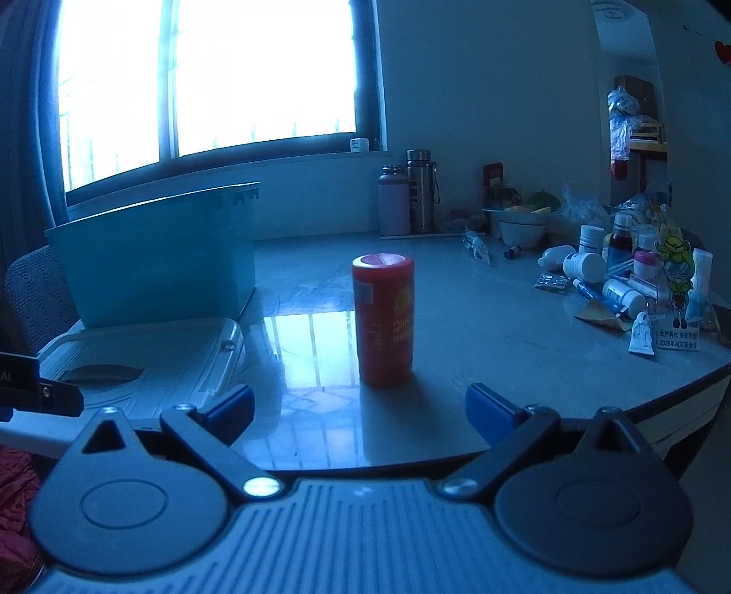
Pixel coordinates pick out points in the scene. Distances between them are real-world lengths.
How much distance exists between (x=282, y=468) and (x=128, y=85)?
1.37m

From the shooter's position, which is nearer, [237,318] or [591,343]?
[591,343]

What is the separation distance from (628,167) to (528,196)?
11.073ft

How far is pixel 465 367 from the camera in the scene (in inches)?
11.95

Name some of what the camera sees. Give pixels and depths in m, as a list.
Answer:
- grey table [503, 339]: 0.347 m
- bin [160, 256]: 0.349 m
- bowl [520, 229]: 0.696 m
- red cylindrical canister [383, 320]: 0.257 m

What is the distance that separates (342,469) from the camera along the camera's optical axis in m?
0.20

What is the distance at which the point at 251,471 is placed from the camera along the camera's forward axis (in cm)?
6.1

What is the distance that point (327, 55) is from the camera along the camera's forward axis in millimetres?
911

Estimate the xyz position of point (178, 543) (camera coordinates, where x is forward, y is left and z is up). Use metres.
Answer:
(0.037, 0.029, -0.036)

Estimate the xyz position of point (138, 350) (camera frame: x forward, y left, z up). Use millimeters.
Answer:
(324, 261, -50)

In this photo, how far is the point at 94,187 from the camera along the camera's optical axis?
2.954ft

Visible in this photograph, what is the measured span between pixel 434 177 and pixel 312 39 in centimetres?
65.9

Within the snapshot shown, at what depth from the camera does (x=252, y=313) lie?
45.3cm

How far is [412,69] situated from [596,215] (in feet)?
2.11

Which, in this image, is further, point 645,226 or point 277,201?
point 277,201

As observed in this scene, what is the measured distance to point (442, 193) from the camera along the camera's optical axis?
3.089 feet

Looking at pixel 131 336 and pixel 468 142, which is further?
pixel 468 142

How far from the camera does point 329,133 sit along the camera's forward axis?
98.6cm
